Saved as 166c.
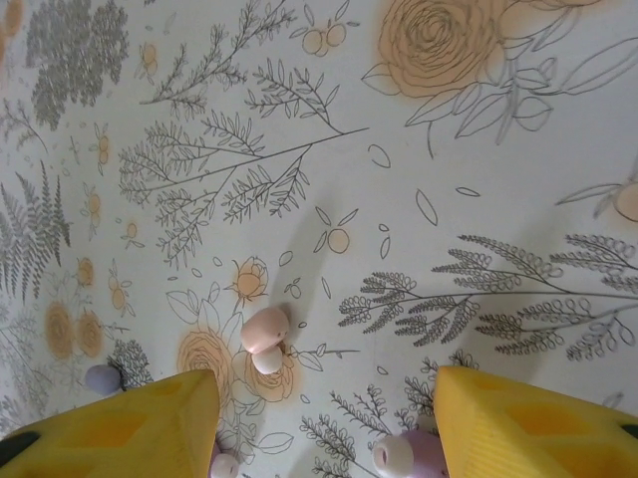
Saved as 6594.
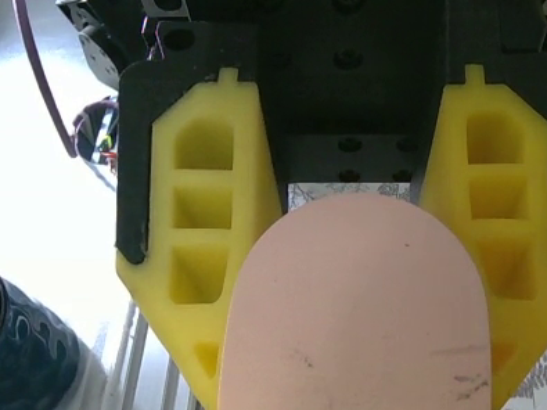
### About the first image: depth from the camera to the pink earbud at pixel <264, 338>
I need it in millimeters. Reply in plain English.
The pink earbud at pixel <264, 338> has a depth from the camera of 149 mm.

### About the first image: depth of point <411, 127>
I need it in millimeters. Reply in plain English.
From the look of it, point <411, 127> is 130 mm from the camera.

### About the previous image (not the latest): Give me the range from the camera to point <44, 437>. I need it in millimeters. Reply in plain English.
The distance between the lens and point <44, 437> is 63 mm.

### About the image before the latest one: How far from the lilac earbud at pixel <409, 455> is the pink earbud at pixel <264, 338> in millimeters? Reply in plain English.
Taking depth into account, the pink earbud at pixel <264, 338> and the lilac earbud at pixel <409, 455> are 64 mm apart.

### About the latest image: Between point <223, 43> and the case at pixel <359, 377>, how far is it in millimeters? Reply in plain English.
The distance separating the case at pixel <359, 377> and point <223, 43> is roughly 67 mm.

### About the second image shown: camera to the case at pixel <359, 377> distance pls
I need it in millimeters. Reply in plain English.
The depth at the case at pixel <359, 377> is 75 mm.

